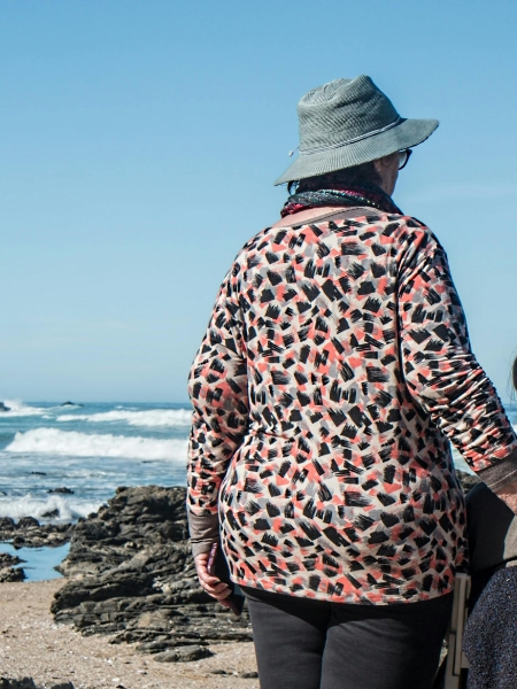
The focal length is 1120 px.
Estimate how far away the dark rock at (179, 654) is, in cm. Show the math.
Edges: (153, 658), (213, 652)
Physical span ≈ 35.5 cm
Apparent span = √((213 - 153)² + (658 - 652)²) = 60 px
Depth = focal length × physical span / apparent span = 1120 × 35.5 / 60 = 662.7 cm
